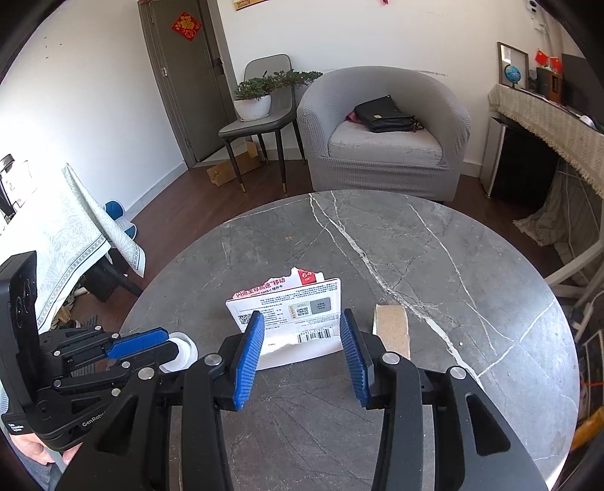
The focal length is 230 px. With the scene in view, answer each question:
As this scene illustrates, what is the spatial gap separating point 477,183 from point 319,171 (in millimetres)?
1099

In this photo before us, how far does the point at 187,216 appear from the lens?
1.387 m

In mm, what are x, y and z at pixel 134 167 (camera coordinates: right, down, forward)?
(-1462, -766, 1534)

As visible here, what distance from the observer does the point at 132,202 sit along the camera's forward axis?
1601mm

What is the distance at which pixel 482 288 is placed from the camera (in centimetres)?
16.5

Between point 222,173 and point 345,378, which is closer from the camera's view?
point 345,378

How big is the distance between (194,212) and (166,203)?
0.481 meters

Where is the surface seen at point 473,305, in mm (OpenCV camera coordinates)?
(150, 45, 157)

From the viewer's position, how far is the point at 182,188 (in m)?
1.767

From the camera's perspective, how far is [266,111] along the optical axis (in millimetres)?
1174

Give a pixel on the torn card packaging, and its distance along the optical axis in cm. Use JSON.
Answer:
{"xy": [291, 314], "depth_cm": 15.6}

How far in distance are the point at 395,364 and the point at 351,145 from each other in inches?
36.64

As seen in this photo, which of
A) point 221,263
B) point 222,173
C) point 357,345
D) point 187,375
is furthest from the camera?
point 222,173

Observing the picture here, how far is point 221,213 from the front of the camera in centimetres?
131.6

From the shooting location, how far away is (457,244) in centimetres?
20.8

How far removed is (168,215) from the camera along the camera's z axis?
4.820ft

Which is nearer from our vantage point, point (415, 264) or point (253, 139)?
point (415, 264)

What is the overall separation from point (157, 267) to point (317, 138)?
3.362ft
